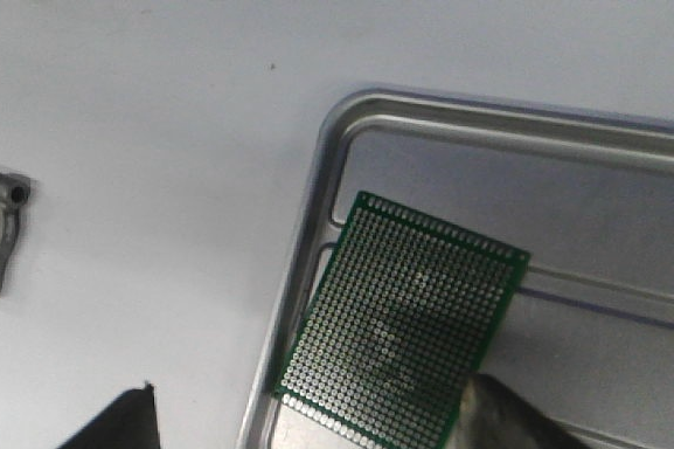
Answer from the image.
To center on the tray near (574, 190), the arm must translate right.
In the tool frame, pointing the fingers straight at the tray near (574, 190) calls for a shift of 8.5 centimetres to the right and 2.9 centimetres up.
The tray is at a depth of 18.5 centimetres.
